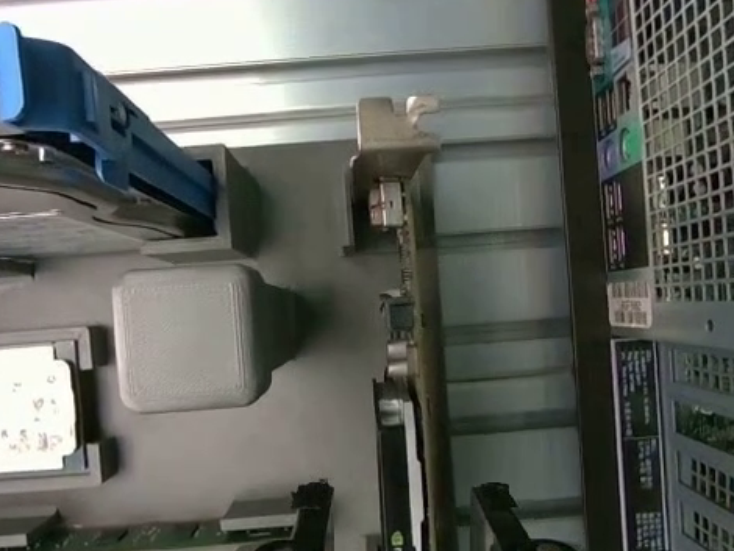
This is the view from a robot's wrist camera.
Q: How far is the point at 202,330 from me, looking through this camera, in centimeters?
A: 12.1
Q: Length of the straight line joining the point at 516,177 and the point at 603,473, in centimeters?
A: 13.1
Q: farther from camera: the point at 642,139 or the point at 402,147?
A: point at 642,139
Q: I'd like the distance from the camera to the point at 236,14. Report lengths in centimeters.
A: 27.4
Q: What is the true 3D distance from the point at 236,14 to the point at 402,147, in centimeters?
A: 16.7
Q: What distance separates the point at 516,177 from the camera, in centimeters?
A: 26.9
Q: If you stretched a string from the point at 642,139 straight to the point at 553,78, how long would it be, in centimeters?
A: 5.6
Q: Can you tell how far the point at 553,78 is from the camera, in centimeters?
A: 25.4
